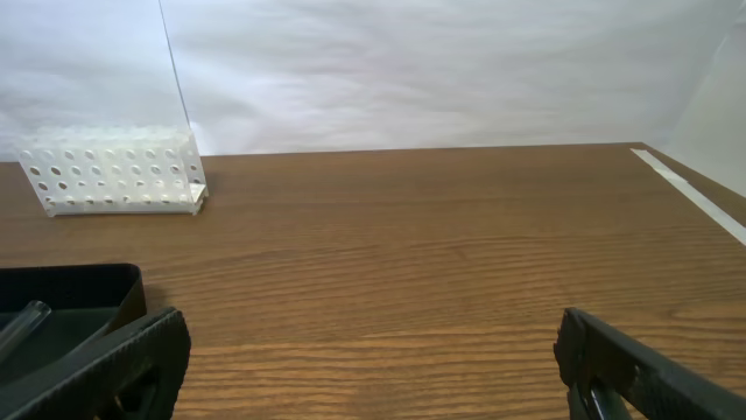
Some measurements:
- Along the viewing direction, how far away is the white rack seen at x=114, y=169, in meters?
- 0.424 m
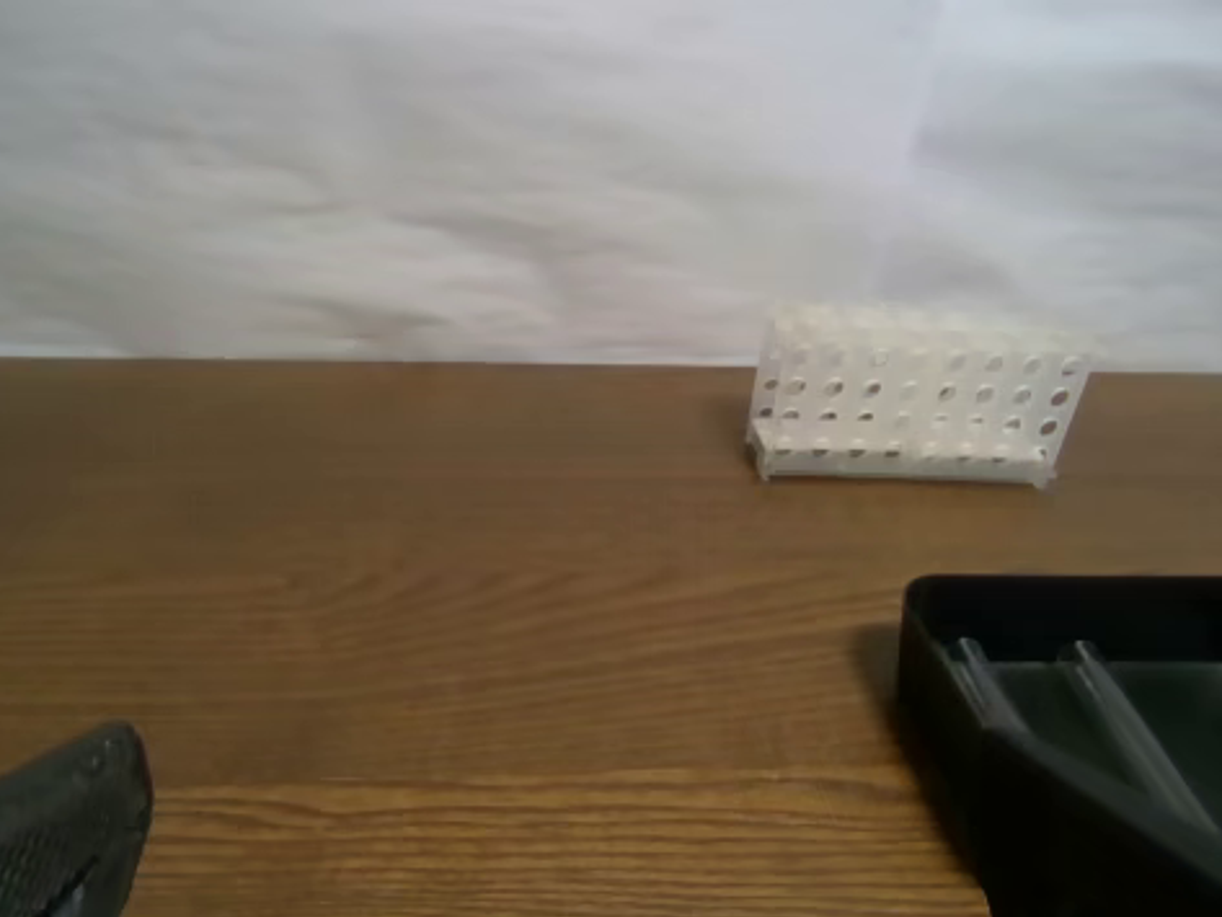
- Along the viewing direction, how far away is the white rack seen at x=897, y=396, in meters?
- 0.473 m
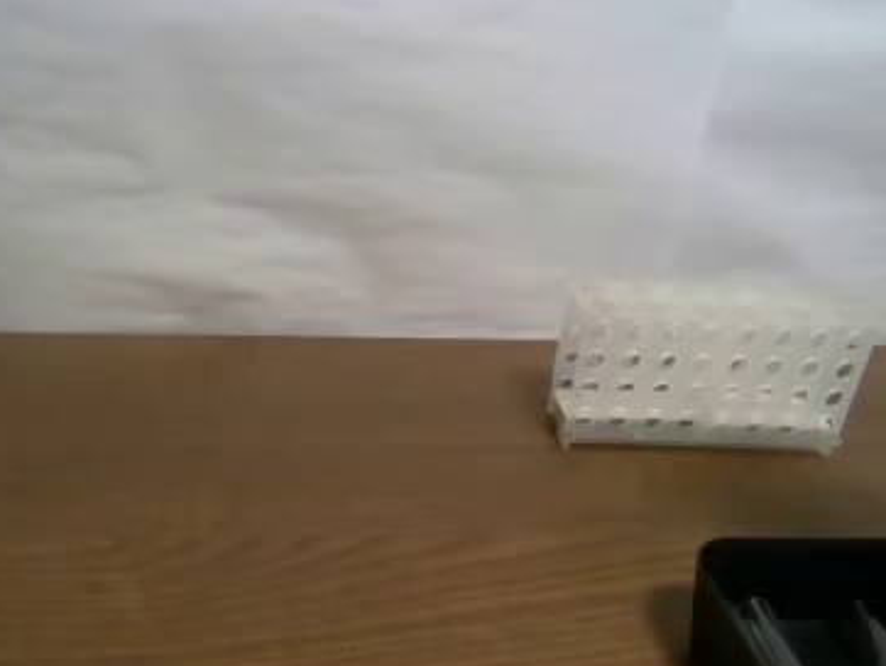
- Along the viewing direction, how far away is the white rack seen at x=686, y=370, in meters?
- 0.474 m
